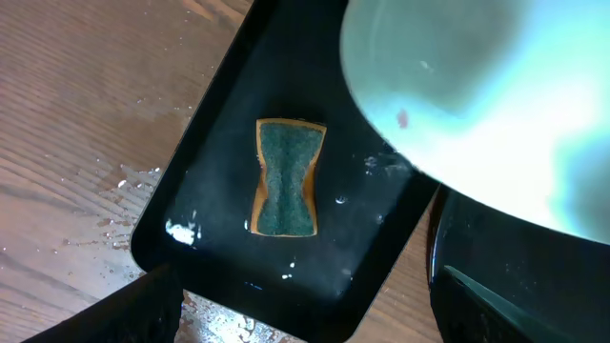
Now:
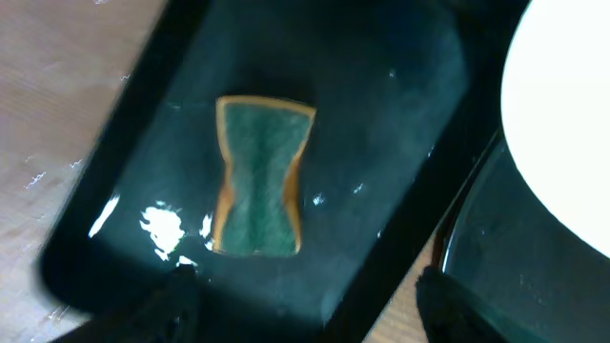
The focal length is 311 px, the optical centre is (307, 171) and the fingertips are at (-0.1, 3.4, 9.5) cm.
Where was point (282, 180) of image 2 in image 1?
[302, 178]
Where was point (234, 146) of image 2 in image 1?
[268, 153]
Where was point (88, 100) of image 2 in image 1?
[164, 125]
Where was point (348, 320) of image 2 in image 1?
[357, 295]
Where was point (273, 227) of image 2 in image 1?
[296, 213]
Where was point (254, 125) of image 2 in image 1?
[282, 138]
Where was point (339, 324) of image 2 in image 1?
[350, 297]
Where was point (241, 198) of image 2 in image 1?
[273, 192]
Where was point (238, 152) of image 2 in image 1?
[271, 158]
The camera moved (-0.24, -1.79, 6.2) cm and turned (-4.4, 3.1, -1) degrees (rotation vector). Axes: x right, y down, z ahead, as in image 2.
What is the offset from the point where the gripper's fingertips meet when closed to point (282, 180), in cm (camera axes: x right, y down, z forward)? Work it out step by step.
Same point in image 1: (302, 178)
Lens distortion: small
With the camera's turn undone = (302, 178) rotated by (4.4, -3.1, 1) degrees = (285, 154)
Parallax in y = 154 − 180 = -26 px
Pixels from centre = 154 − 171 = -17 px
Depth = (focal length × move down − pixels from centre × move ahead) / parallax = (311 × (-1.79) − (-17) × 6.2) / (-26) = (-556.69 − (-105.4)) / (-26) = -451.29 / (-26) = 17.4 cm
Right of the camera = (x − centre x) × depth / focal length = (282 − 307) × 17.4 / 311 = -1.4 cm
Down from the camera = (y − centre y) × depth / focal length = (180 − 171) × 17.4 / 311 = 0.5 cm
From the fingertips = (right, down, depth) − fingertips = (-1.4, 0.5, 17.4) − (-0.1, 3.4, 9.5) = (-1.3, -2.9, 7.9) cm
Would the fingertips close on that exact spot? no
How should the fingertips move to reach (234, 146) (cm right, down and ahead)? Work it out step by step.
Same point in image 1: (268, 153)
Lens distortion: small
With the camera's turn undone = (268, 153) rotated by (4.4, -3.1, 1) degrees = (251, 128)
Parallax in y = 128 − 146 = -18 px
Pixels from centre = 128 − 171 = -43 px
Depth = (focal length × move down − pixels from centre × move ahead) / parallax = (311 × (-1.79) − (-43) × 6.2) / (-18) = (-556.69 − (-266.6)) / (-18) = -290.09 / (-18) = 16.1 cm
Right of the camera = (x − centre x) × depth / focal length = (234 − 307) × 16.1 / 311 = -3.8 cm
Down from the camera = (y − centre y) × depth / focal length = (146 − 171) × 16.1 / 311 = -1.3 cm
From the fingertips = (right, down, depth) − fingertips = (-3.8, -1.3, 16.1) − (-0.1, 3.4, 9.5) = (-3.7, -4.7, 6.6) cm
Would the fingertips close on that exact spot? no
